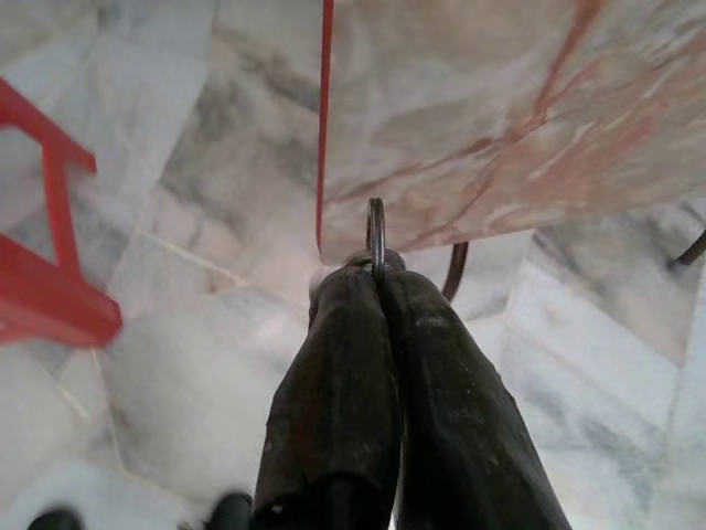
From the lens, the point at column 435, row 233 is about 0.436 m away.
The camera sees the point at column 388, row 99 at a depth of 0.230 m.
From the point at column 81, row 379 to the point at column 388, row 99 it is 0.628 m.
The point at column 653, row 244 lies at roughly 0.824 m from the camera.
The estimated depth of the point at column 216, row 84 from the camera is 0.825 m.
The point at column 506, row 186 appears at a camera distance of 0.369 m.
The point at column 81, row 379 appears at a camera distance of 0.633 m.
The actual distance between the point at column 216, row 84 and the point at column 506, row 186 is close to 0.653 m.
